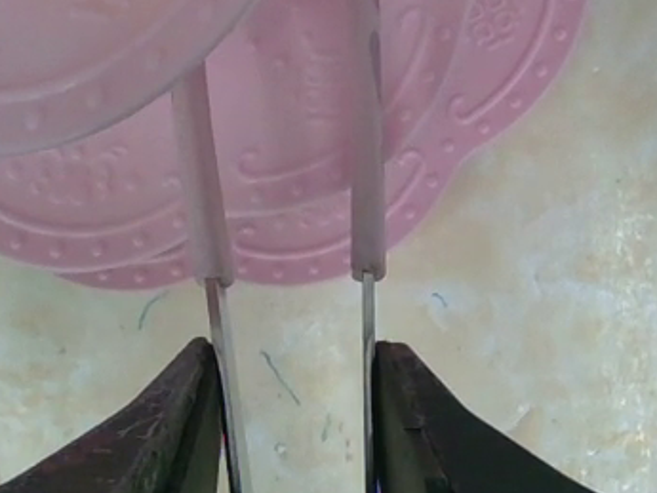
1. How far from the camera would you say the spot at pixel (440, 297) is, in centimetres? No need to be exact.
29 centimetres
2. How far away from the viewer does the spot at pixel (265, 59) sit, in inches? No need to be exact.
7 inches
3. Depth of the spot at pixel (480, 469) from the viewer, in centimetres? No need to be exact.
9 centimetres
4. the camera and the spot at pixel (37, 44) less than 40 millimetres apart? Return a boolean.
false
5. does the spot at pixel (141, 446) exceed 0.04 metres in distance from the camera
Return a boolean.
true
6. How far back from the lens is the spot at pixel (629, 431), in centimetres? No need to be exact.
29 centimetres
